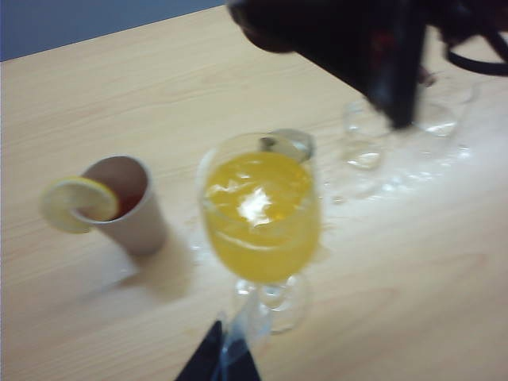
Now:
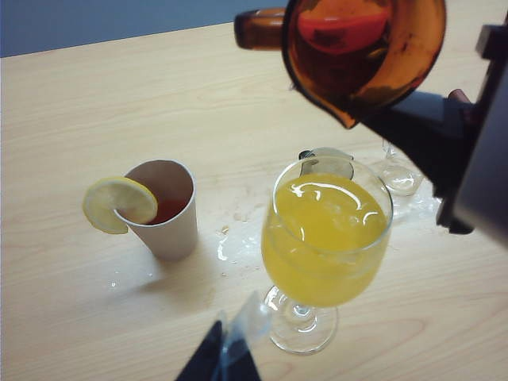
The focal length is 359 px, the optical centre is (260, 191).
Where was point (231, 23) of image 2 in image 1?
[191, 13]
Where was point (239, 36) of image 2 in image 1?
moved
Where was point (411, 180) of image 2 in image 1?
[376, 154]
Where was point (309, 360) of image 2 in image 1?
[282, 338]
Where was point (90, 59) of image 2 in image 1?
[51, 64]
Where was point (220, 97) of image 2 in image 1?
[183, 89]
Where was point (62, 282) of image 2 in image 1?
[36, 287]
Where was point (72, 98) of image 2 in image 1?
[36, 104]
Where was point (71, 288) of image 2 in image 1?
[45, 292]
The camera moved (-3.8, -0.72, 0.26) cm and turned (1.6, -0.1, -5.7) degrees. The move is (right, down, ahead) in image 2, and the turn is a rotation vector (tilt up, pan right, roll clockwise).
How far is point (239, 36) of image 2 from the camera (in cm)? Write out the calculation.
Same point in image 1: it moved, so can't triangulate
Depth by eye: about 14.9 cm
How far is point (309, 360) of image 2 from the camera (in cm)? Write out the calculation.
Same point in image 1: (282, 338)
Lens distortion: small
Without the rotation = (282, 338) rotated by (-1.6, 0.1, 5.7) degrees = (268, 351)
Shift in x = 268 - 309 = -41 px
Pixels from centre = 268 - 260 = 8 px
Depth = (focal length * move right - pixels from centre * move ahead) / shift = (359 * (-3.8) - 8 * 0.26) / (-41) = (-1364.2 - 2.08) / (-41) = -1366.28 / (-41) = 33.3 cm
